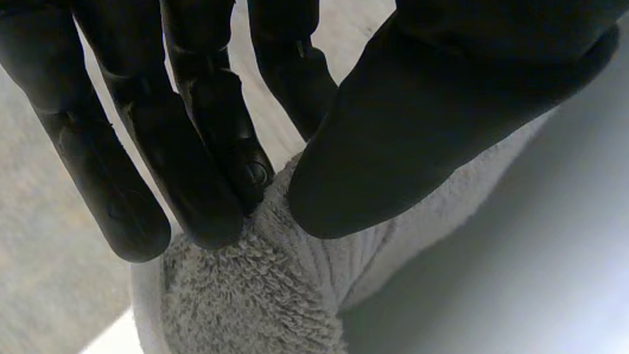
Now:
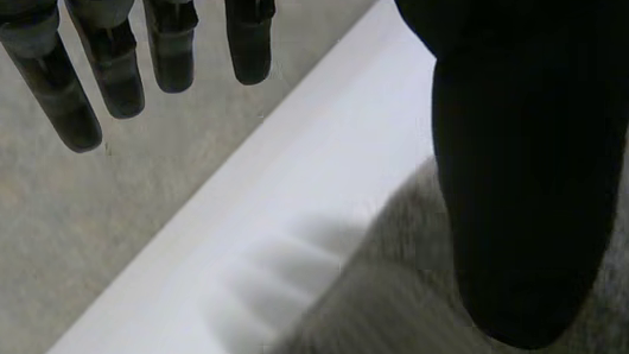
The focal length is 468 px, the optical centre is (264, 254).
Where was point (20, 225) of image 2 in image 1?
[82, 243]
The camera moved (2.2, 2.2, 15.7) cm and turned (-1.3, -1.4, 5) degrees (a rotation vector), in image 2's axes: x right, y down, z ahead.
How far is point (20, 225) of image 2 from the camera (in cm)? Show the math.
In image 1: (82, 243)
Lens distortion: small
Corrected for the turn = (82, 243) rotated by (1.3, 1.4, -5) degrees = (94, 248)
Shift in x = 94 - 20 = 74 px
Pixels from centre = 94 - 264 = -170 px
Depth = (focal length · move right - pixels from centre · move ahead) / shift = (468 · 2.2 - (-170) · 15.7) / 74 = (1029.6 - (-2669)) / 74 = 3698.6 / 74 = 50.0 cm
